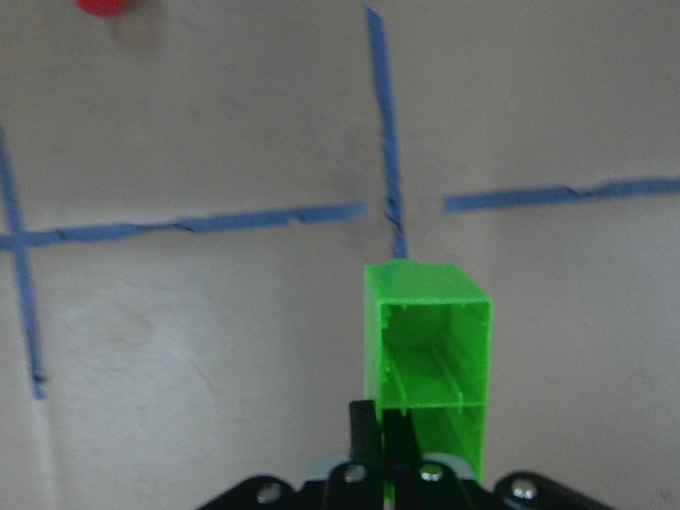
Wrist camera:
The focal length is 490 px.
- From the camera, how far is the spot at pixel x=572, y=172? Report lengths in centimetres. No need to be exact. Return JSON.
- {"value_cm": 29}
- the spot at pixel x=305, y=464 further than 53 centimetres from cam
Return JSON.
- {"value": false}
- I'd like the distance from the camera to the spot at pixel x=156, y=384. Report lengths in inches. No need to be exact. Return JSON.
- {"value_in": 12}
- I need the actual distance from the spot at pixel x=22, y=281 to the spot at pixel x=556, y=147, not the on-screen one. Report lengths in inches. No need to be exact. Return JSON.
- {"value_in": 13}
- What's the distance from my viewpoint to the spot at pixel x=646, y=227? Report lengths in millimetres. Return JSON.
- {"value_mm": 288}
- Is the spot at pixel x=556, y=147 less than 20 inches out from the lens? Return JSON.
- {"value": true}
